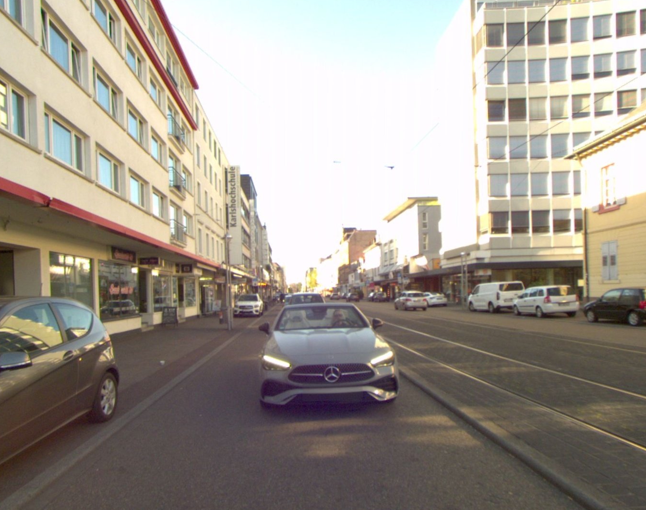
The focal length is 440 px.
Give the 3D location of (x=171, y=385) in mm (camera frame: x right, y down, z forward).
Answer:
(-2834, 2456, 7883)

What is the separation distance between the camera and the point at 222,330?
19.8 metres

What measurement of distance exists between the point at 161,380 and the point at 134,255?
10258mm

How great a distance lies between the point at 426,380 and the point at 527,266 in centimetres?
3276

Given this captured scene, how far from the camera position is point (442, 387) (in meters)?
6.93

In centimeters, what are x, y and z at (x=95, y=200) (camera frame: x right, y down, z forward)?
(-749, -176, 1434)

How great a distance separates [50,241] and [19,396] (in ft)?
30.7

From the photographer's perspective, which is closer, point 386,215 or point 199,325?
point 199,325

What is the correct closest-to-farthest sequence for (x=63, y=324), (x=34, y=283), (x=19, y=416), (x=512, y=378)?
(x=19, y=416), (x=63, y=324), (x=512, y=378), (x=34, y=283)

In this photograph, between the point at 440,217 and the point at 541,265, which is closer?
the point at 541,265

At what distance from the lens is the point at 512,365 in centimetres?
884

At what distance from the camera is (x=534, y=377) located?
7.65 meters

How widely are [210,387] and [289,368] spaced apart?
3170 millimetres

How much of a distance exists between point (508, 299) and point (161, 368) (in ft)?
75.4

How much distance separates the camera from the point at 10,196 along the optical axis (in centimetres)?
746

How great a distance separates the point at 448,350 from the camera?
11.2 metres

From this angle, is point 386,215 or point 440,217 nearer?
point 440,217

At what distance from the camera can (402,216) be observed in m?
67.2

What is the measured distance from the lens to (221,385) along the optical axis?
7.98 meters

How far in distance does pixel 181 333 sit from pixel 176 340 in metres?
2.72

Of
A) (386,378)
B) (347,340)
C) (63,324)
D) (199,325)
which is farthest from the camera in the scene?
(199,325)

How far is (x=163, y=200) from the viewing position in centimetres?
2312

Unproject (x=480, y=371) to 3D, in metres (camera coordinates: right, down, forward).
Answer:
(3.00, 2.23, 8.25)
